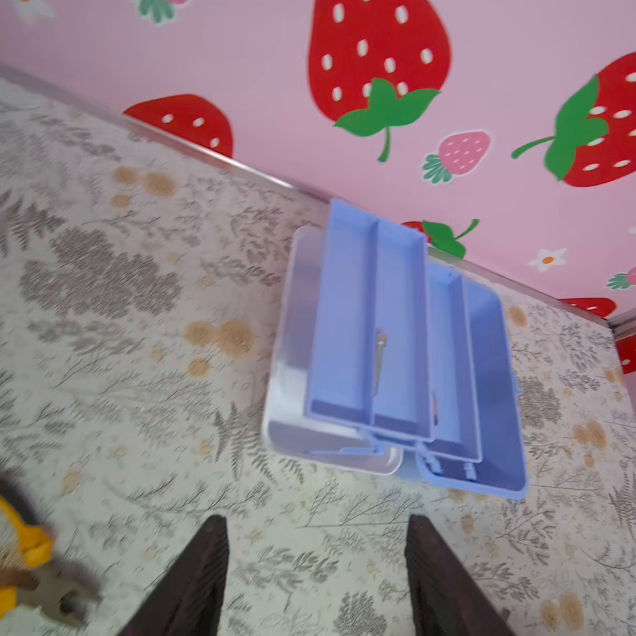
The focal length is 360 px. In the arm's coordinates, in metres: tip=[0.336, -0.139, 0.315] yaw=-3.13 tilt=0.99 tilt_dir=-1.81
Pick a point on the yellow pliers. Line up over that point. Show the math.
Yellow pliers: pixel (62, 594)
Going straight down, the gripper lands at: (198, 529)
Offset right in the image ≈ -0.100 m
Offset up in the image ≈ -0.043 m
Image right, in the arm's axes = (cos(yaw), sin(yaw)) = (cos(-3.13), sin(-3.13)) = (-1.000, -0.012)
Image up, in the arm's axes = (-sin(yaw), cos(yaw)) = (0.012, -1.000)
Move = offset right × image right + offset up × image up = -0.100 × (-1.000, -0.012) + (-0.043) × (0.012, -1.000) = (0.099, 0.044) m
Goal = tip + move = (0.336, -0.139) + (0.099, 0.044) = (0.435, -0.095) m
Distance to move = √(0.099² + 0.044²) = 0.108 m
Lined up before moving (within 0.02 m)? 0.108 ≥ 0.02, so no
